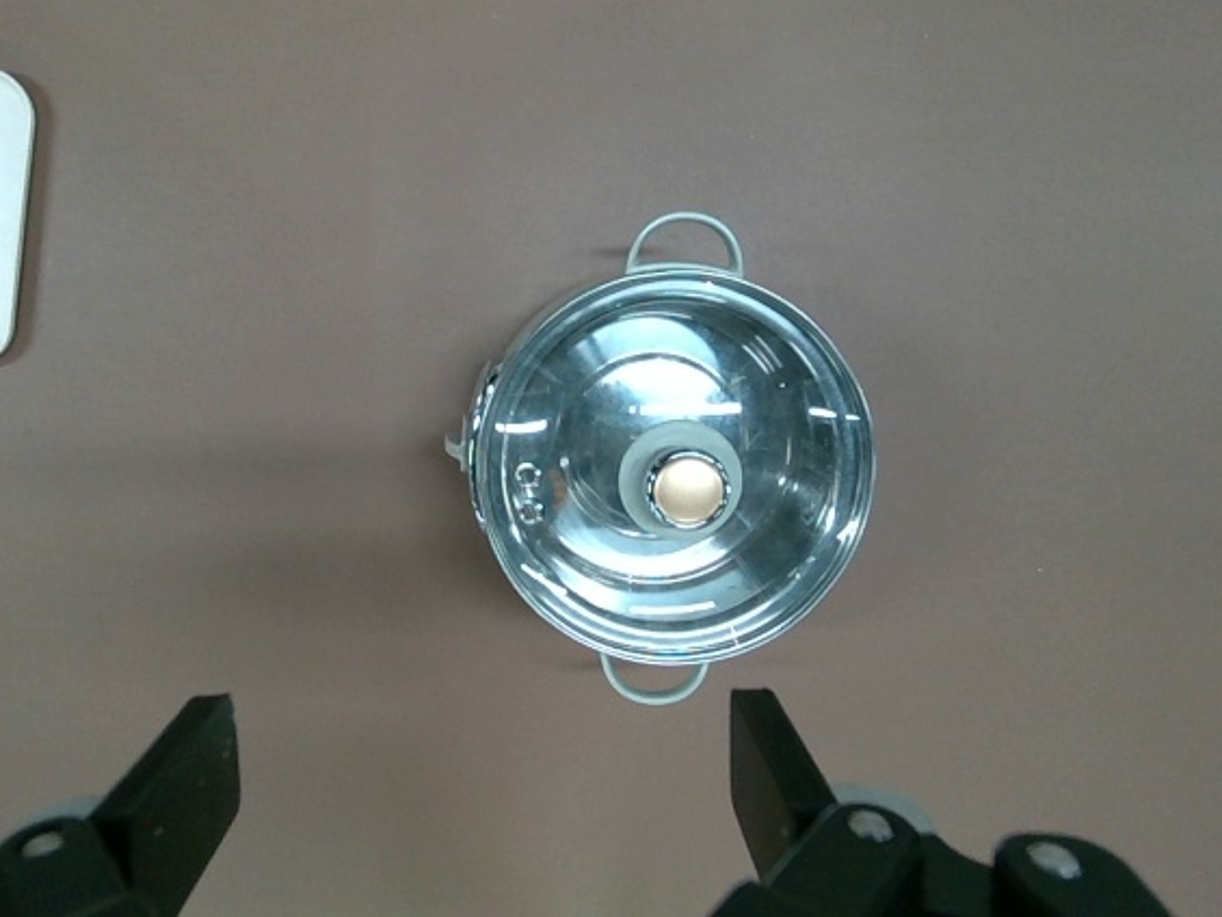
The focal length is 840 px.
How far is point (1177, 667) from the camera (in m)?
0.651
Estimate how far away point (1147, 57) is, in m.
0.607
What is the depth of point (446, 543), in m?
0.646
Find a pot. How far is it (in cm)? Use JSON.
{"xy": [660, 450], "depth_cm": 47.0}
